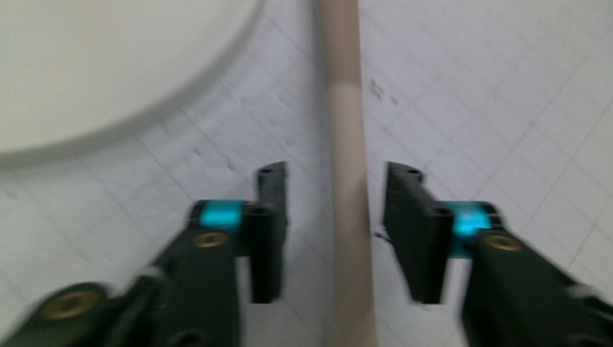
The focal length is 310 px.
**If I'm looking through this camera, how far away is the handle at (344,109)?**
0.120 m

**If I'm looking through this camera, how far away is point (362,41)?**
0.151 m

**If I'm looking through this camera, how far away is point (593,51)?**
0.171 m

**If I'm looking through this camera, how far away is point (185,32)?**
0.127 m

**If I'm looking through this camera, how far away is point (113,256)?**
0.110 m

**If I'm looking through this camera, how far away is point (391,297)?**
0.119 m

